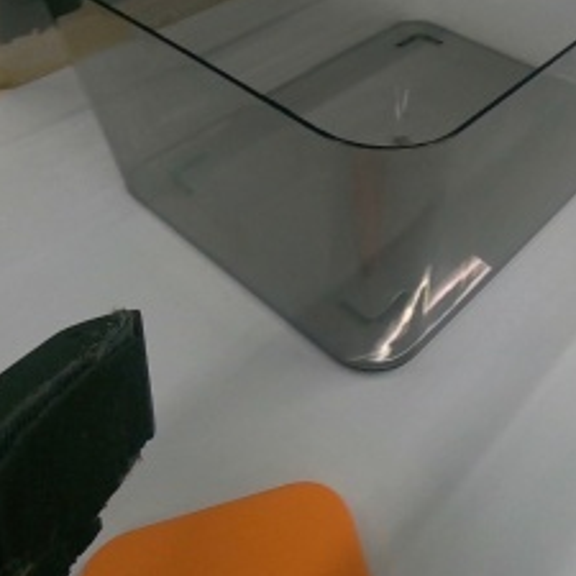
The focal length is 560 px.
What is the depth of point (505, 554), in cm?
16.0
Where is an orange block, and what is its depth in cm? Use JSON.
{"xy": [231, 551], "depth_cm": 15.2}
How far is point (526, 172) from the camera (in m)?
0.179
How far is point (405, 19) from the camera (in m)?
0.359
